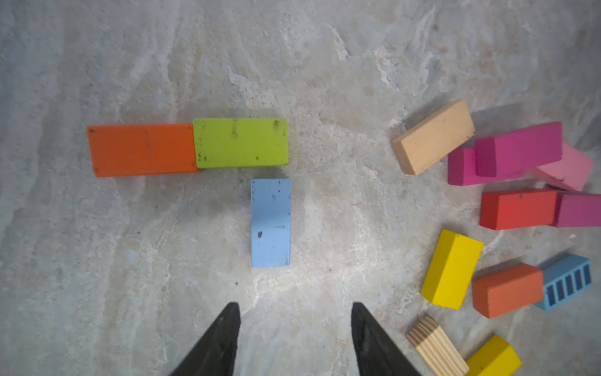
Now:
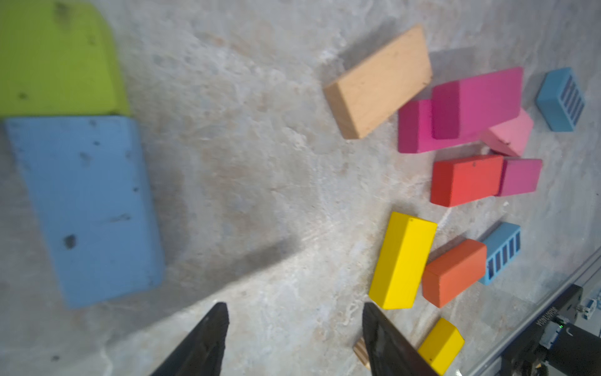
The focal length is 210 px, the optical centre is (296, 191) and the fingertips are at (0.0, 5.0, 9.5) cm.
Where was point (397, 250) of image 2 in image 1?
[445, 259]
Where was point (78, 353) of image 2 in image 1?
[245, 283]
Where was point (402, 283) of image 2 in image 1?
[449, 288]
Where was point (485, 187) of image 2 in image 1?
[537, 217]
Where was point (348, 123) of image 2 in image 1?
[407, 165]
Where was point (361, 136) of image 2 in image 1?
[416, 173]
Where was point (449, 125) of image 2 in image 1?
[488, 166]
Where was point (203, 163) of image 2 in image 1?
[316, 186]
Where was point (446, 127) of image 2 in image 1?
[487, 168]
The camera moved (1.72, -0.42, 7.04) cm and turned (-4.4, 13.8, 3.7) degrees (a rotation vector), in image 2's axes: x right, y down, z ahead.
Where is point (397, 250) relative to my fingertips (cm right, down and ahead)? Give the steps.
Same point in image 1: (445, 259)
Lens distortion: small, but non-square pixels can throw off triangulation
Depth by eye ≈ 13.7 cm
Right of the camera ≈ 6.6 cm
Down from the camera ≈ 3.6 cm
Offset = (right, down, depth) − fingertips = (6.6, 3.6, 13.7) − (0.0, 5.0, 9.5) = (6.6, -1.4, 4.2) cm
If I closed now, would that point be between the fingertips? no
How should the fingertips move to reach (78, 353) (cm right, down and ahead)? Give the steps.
Same point in image 1: (245, 283)
Lens distortion: small
Corrected for the turn = (245, 283) rotated by (4.4, -13.8, -3.7) degrees = (196, 276)
Disparity in x = 196 − 78 = 118 px
Pixels from centre = 196 − 296 = -100 px
Depth = (focal length × move right − pixels from centre × move ahead) ÷ disparity = (210 × 1.72 − (-100) × 7.04) ÷ 118 = (361.2 − (-704)) ÷ 118 = 1065.2 ÷ 118 = 9.0 cm
Right of the camera ≈ -9.4 cm
Down from the camera ≈ 6.5 cm
Offset = (right, down, depth) − fingertips = (-9.4, 6.5, 9.0) − (0.0, 5.0, 9.5) = (-9.4, 1.5, -0.5) cm
If I closed now, would that point be between the fingertips? no
